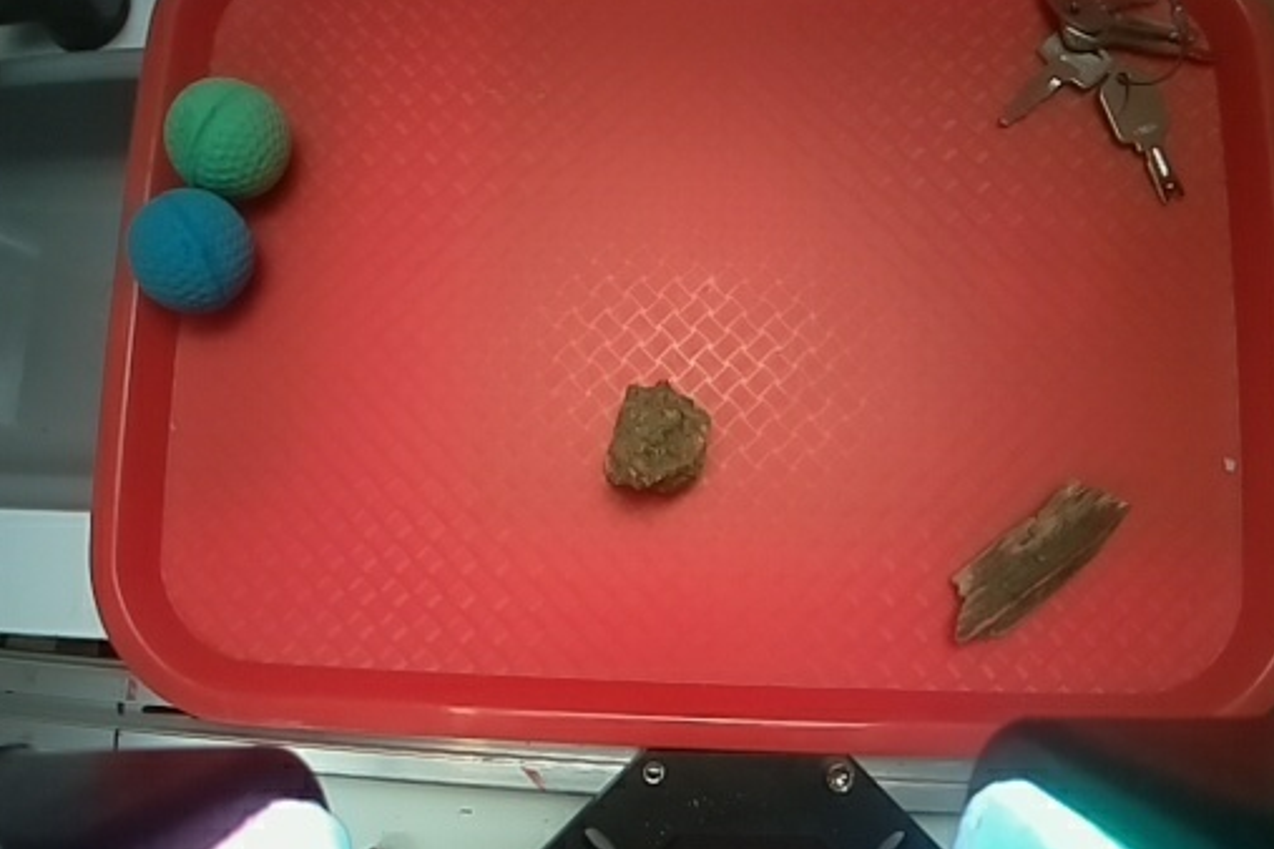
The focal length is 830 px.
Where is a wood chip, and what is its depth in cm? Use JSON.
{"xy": [1039, 561], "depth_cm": 27.7}
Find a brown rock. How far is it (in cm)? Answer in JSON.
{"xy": [659, 440], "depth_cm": 28.1}
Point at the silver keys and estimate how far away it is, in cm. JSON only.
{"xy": [1099, 61], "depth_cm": 29.4}
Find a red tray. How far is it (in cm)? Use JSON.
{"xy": [692, 702], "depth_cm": 27.6}
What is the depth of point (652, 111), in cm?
30.3
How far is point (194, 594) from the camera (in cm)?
29.3
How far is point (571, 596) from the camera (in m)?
0.289
